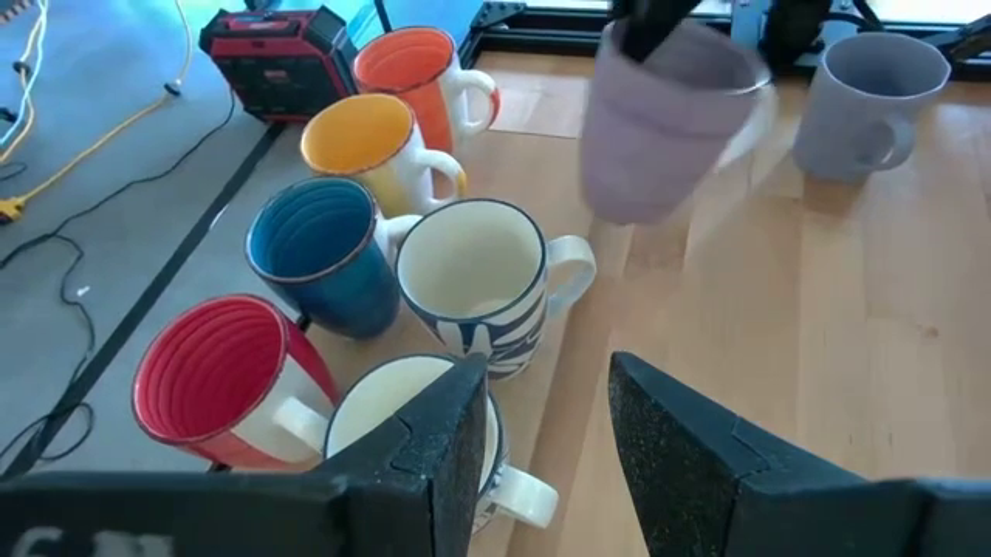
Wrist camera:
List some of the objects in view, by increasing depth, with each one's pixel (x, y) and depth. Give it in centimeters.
white blue patterned mug: [504, 489]; 22.0 cm
gray mug: [654, 129]; 26.3 cm
white blue patterned mug: [474, 273]; 28.3 cm
red mug: [214, 384]; 31.0 cm
blue mug: [325, 246]; 36.2 cm
gray mug: [867, 95]; 38.0 cm
yellow mug: [377, 141]; 38.3 cm
orange mug: [420, 65]; 41.9 cm
red black jobsite radio: [282, 65]; 178.6 cm

